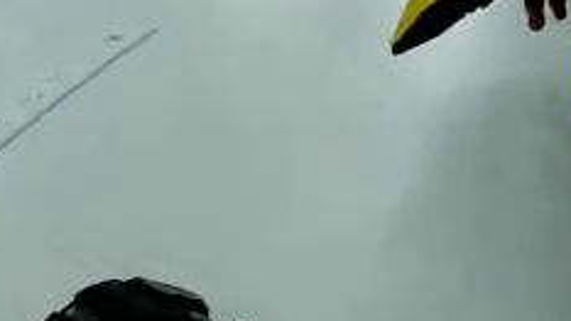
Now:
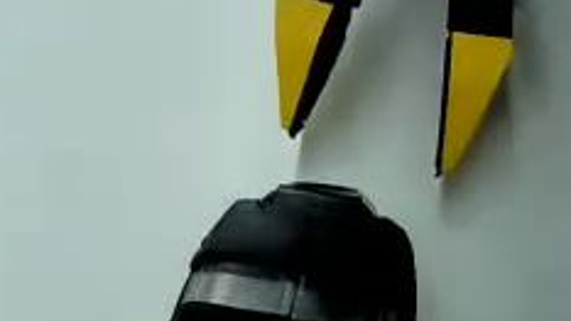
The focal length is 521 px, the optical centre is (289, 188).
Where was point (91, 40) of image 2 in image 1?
[140, 162]
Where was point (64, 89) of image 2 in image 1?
[108, 193]
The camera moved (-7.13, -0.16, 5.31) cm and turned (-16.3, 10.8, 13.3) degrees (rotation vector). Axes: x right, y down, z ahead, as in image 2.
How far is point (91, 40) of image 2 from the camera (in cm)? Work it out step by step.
Match in image 1: (140, 162)
Lens distortion: too large to triangulate
Depth by eye ≈ 24.9 cm
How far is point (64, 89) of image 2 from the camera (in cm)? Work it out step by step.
Match in image 1: (108, 193)
Lens distortion: too large to triangulate
Depth by eye ≈ 23.2 cm
